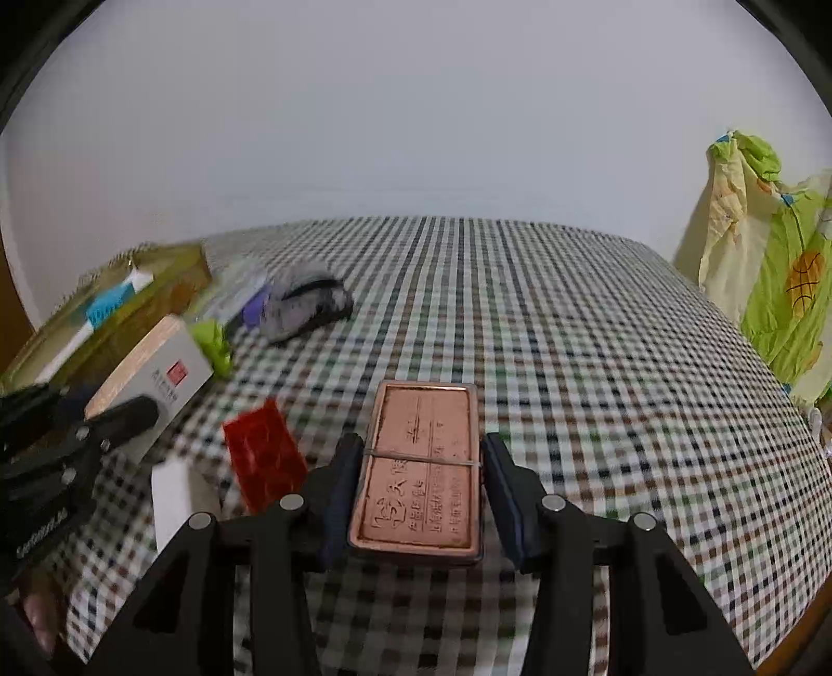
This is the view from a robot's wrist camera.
the flat copper-coloured tin measured width (centimeters): 4.1
the flat copper-coloured tin camera distance (centimeters): 11.0
